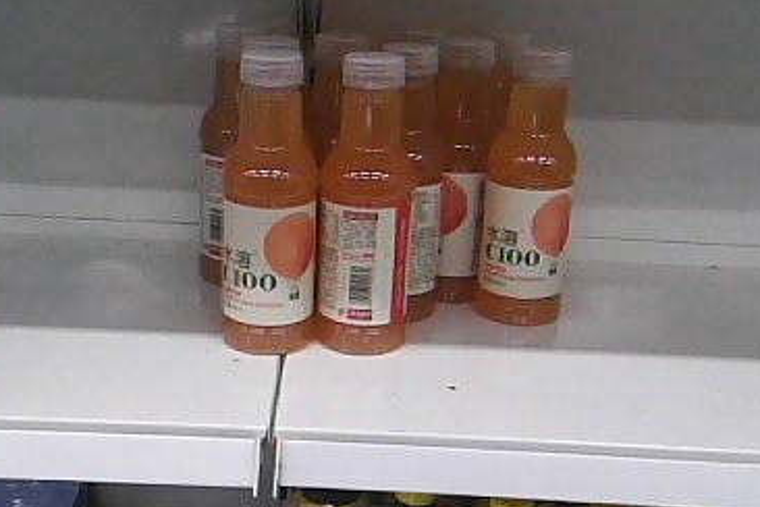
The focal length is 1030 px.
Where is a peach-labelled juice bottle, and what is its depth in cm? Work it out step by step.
Position in the image: (368, 177)
Edge pixels: (356, 351), (378, 53)
Span in the image = √((378 - 356)² + (351 - 53)²) = 299 px
Actual span ≈ 19.6 cm
Distance from the camera = focal length × actual span / span in the image = 1030 × 19.6 / 299 = 67.5 cm
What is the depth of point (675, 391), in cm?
67.1
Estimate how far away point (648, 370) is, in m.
0.700
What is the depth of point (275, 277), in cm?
67.6
